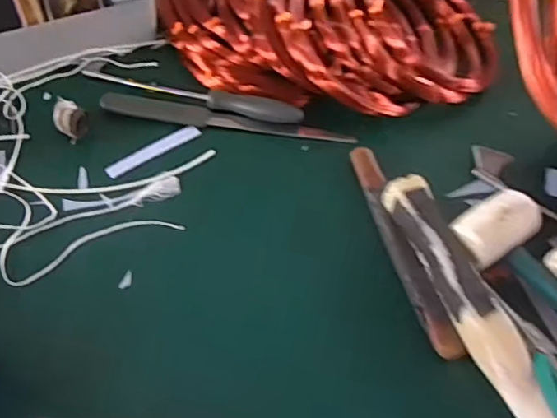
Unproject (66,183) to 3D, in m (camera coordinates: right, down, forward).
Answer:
(-0.225, -0.027, 0.532)

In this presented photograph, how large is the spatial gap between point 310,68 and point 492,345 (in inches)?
13.16

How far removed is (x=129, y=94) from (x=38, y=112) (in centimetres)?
10.6

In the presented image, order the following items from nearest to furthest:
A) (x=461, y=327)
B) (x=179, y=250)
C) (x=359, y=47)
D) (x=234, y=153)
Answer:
(x=461, y=327), (x=179, y=250), (x=234, y=153), (x=359, y=47)

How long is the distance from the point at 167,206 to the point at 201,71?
20.4cm

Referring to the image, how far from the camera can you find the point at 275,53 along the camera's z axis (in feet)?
1.999

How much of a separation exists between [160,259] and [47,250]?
4.41 inches

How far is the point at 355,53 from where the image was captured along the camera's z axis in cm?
63.7

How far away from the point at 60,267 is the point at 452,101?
0.472 metres

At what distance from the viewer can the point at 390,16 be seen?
2.308ft

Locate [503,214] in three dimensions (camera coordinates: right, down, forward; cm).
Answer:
(18.9, 1.1, 50.0)

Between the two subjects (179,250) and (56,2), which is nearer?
(179,250)

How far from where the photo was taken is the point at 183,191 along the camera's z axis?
1.764ft

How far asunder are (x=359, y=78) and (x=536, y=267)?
0.274 m

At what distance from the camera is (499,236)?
49.3 cm

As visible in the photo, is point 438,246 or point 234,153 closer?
point 438,246

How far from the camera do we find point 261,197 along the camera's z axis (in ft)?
1.800

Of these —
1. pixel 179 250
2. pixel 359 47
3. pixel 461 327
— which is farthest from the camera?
pixel 359 47

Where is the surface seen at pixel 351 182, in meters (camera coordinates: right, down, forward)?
(0.068, -0.022, 0.564)

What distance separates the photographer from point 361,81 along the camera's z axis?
63.6 cm

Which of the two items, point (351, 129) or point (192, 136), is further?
point (351, 129)

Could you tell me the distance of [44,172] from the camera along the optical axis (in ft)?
1.758

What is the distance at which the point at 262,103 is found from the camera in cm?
59.8
